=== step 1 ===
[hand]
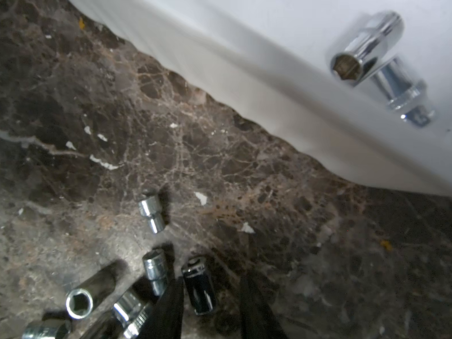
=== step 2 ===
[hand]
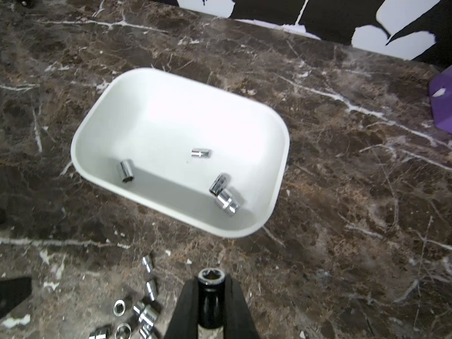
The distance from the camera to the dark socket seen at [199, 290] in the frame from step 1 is 9 cm.
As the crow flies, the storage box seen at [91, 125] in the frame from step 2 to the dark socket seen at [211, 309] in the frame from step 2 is 24 cm.
